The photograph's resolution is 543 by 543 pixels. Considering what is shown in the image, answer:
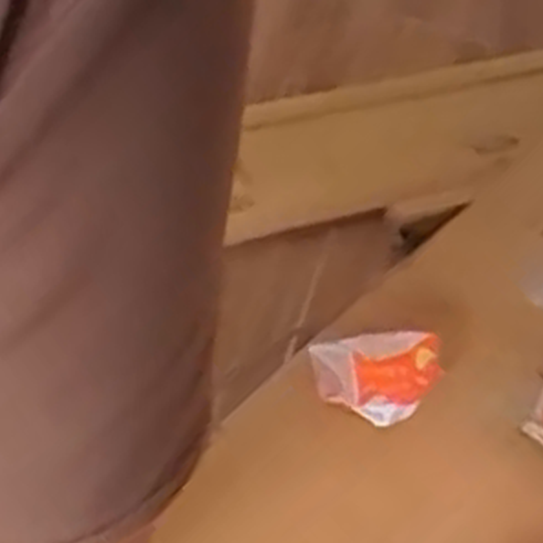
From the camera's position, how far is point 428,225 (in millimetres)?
1631

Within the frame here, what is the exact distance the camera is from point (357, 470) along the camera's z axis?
1.536 metres

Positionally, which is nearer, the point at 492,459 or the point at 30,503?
the point at 30,503

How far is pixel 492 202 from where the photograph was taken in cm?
165.6

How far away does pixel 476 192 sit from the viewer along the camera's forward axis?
65.99 inches

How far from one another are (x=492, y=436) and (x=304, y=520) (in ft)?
0.873

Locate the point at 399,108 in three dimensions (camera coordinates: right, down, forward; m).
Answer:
(0.202, -0.257, 1.837)

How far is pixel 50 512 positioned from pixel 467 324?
132.4 centimetres

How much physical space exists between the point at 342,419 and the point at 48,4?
4.706 ft

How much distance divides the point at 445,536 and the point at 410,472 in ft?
0.323

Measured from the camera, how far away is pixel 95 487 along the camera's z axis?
10.97 inches

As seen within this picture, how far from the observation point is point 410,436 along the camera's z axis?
153.3cm

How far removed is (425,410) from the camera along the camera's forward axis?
154.0cm

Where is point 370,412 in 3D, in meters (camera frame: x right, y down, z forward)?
(0.121, 0.174, 1.417)

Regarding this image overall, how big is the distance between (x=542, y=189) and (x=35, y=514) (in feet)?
4.769

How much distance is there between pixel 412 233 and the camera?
1.634m

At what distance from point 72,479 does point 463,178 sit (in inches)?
57.88

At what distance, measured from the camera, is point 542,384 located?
145.9 centimetres

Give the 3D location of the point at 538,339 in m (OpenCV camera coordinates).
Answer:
(0.340, 0.087, 1.487)
